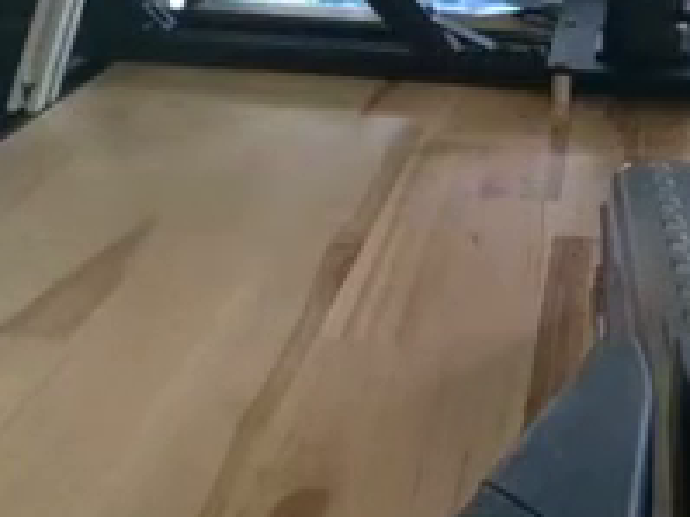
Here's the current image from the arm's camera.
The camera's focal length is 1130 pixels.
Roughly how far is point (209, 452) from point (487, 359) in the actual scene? 0.114 m
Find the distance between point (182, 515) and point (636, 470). 0.313 m
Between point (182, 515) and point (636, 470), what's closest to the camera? point (636, 470)
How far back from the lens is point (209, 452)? 0.400 m
